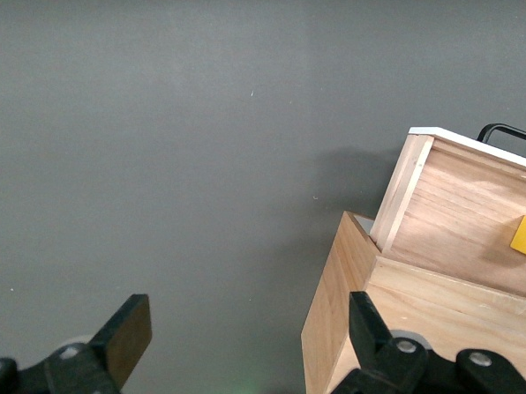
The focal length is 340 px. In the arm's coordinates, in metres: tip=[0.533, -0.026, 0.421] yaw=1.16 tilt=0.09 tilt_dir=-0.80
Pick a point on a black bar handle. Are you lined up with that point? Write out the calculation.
Black bar handle: at (510, 130)
Going straight down, the gripper lands at: (275, 179)
Error right in the picture ≈ 0.299 m
Error up in the picture ≈ 0.081 m
Picture right, in the arm's axes = (cos(yaw), sin(yaw)) = (cos(1.16), sin(1.16)) = (0.399, 0.917)
Picture up, in the arm's axes = (-sin(yaw), cos(yaw)) = (-0.917, 0.399)
Move = error right * picture right + error up * picture up = 0.299 * (0.399, 0.917) + 0.081 * (-0.917, 0.399) = (0.045, 0.307) m
Target = tip + move = (0.533, -0.026) + (0.045, 0.307) = (0.578, 0.281) m
Length of the move = sqrt(0.045^2 + 0.307^2) = 0.310 m
Lined up (within 0.02 m)? 0.310 >= 0.02, so no
